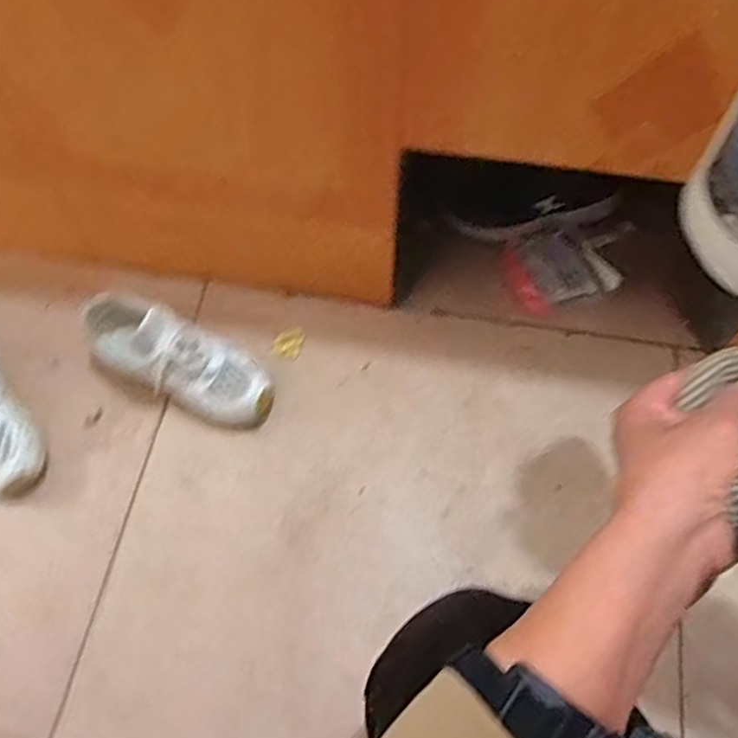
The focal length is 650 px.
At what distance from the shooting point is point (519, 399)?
0.799m

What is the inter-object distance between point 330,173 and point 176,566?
0.444 meters

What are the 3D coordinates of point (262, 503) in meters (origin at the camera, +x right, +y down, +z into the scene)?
(-0.122, 0.154, 0.733)

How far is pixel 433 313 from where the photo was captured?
850 mm

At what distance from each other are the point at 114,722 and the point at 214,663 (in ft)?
0.358

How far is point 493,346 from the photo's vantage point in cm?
83.2

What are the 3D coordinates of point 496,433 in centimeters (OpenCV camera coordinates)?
(14.9, 7.7, 77.0)

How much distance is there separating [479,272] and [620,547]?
0.599m

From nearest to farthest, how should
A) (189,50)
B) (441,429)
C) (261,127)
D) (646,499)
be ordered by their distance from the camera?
(646,499), (189,50), (261,127), (441,429)

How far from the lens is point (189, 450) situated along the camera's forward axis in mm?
771

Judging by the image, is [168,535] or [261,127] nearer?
[261,127]

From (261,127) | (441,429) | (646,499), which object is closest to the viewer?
(646,499)

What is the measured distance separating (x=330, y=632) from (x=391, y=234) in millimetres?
431

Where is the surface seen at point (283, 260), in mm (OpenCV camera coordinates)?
(-107, -132, 798)

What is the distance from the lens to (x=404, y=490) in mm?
741

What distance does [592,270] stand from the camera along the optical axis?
2.793ft

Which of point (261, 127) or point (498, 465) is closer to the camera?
point (261, 127)

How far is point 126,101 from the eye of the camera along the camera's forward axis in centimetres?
61.8

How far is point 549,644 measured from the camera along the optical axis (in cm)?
28.9

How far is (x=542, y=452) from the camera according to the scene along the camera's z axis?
76.6cm

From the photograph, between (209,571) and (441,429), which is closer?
(209,571)

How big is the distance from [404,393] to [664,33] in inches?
17.58

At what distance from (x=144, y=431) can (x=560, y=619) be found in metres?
0.612
